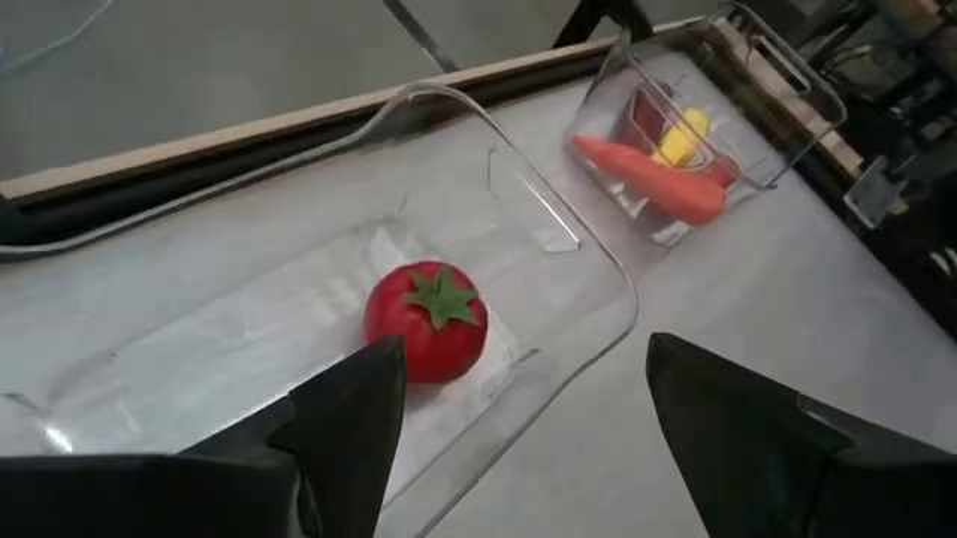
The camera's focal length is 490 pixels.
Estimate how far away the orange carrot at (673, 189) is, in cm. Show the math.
True size ≈ 12.3 cm
Edges: (587, 160), (724, 207)
Apparent size = √((724 - 587)² + (207 - 160)²) = 145 px
Distance from the camera = focal length × true size / apparent size = 490 × 12.3 / 145 = 41.6 cm
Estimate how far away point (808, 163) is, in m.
0.61
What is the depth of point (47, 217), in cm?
24.9
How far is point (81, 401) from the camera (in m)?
0.23
